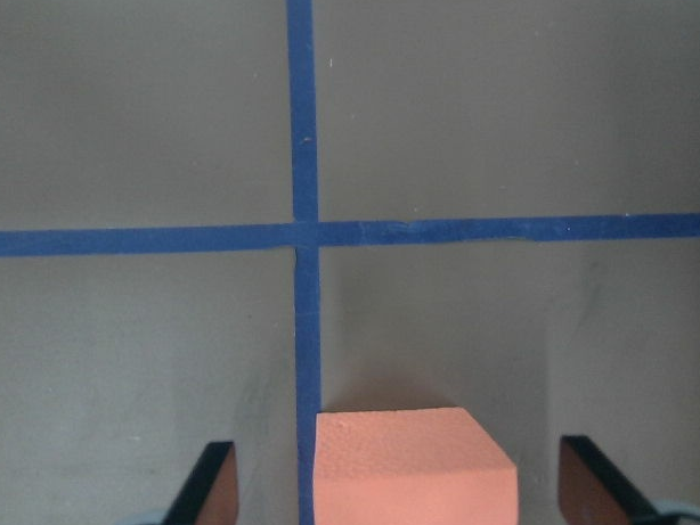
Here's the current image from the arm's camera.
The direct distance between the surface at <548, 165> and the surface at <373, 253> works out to 7.8 centimeters.
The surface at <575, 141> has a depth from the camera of 21.0 centimeters.
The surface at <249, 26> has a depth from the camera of 20.5 centimeters.
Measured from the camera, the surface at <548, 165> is 21.0 centimeters away.
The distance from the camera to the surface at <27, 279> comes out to 20.5 centimeters.
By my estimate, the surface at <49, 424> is 20.7 centimeters from the camera.
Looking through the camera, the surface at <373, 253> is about 20.9 centimeters away.
